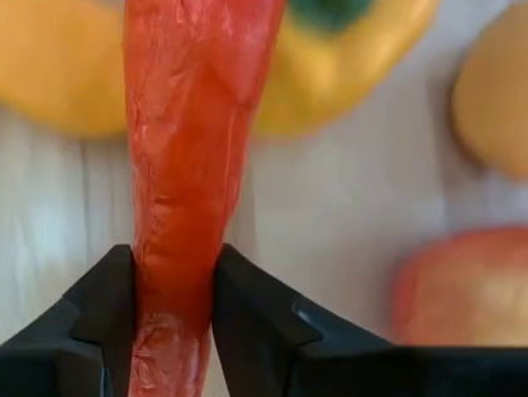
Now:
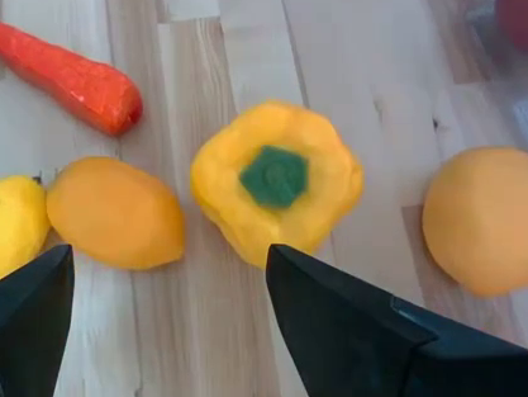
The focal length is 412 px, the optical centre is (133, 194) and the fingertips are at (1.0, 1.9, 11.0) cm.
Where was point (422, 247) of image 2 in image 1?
[448, 130]
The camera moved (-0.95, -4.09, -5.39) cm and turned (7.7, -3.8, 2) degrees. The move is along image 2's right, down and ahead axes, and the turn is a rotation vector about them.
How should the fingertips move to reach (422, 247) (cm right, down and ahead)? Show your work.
Match in image 1: (448, 130)
Lens distortion: small
Without the rotation = (448, 130) rotated by (-7.7, 3.8, -2) degrees = (487, 172)
Disparity in y = 172 - 247 = -75 px
Pixels from centre = 172 - 194 = -22 px
Depth = (focal length · move down - pixels from centre · move ahead) / disparity = (412 · (-4.09) - (-22) · (-5.39)) / (-75) = (-1685.08 - 118.58) / (-75) = -1803.66 / (-75) = 24.0 cm
Right of the camera ≈ 17.1 cm
Down from the camera ≈ 3.2 cm
From the fingertips = (right, down, depth) - fingertips = (17.1, 3.2, 24.0) - (1.0, 1.9, 11.0) = (16.1, 1.3, 13.0) cm
Between the fingers? no
